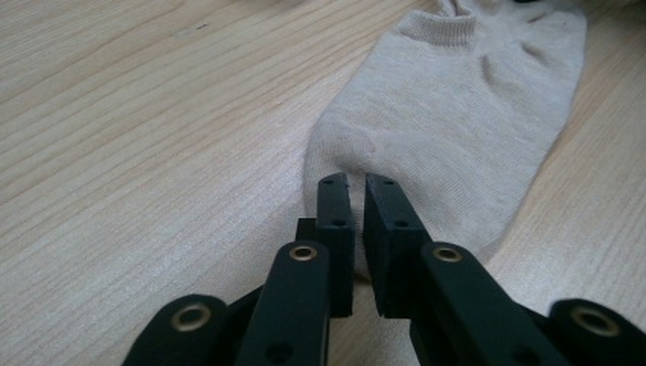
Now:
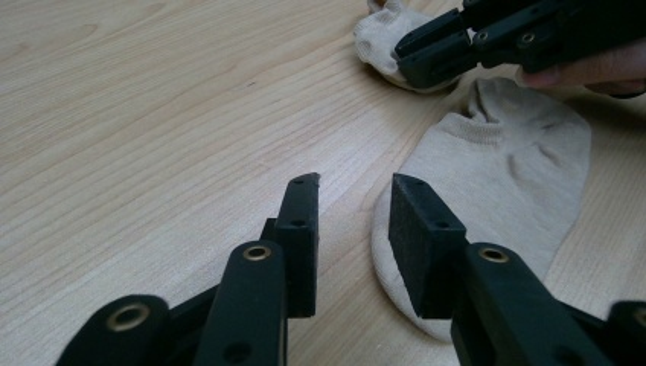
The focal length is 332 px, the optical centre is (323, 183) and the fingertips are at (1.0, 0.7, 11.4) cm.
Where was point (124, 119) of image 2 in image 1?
[30, 78]
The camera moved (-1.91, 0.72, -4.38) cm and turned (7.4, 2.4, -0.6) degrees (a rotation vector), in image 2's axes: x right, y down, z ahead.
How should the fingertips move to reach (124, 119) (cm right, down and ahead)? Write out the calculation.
Same point in image 1: (30, 78)
Lens distortion: small
Corrected for the turn = (30, 78) rotated by (-7.4, -2.4, 0.6) degrees = (16, 117)
Shift in x = 16 - 124 = -108 px
Pixels from centre = 16 - 323 = -307 px
Depth = (focal length * move right - pixels from centre * move ahead) / shift = (332 * (-1.91) - (-307) * (-4.38)) / (-108) = (-634.12 - 1344.66) / (-108) = -1978.78 / (-108) = 18.3 cm
Right of the camera = (x - centre x) * depth / focal length = (124 - 323) * 18.3 / 332 = -11.0 cm
Down from the camera = (y - centre y) * depth / focal length = (119 - 183) * 18.3 / 332 = -3.5 cm
Offset = (right, down, depth) - fingertips = (-11.0, -3.5, 18.3) - (1.0, 0.7, 11.4) = (-12.0, -4.2, 6.9) cm
Between the fingers? no
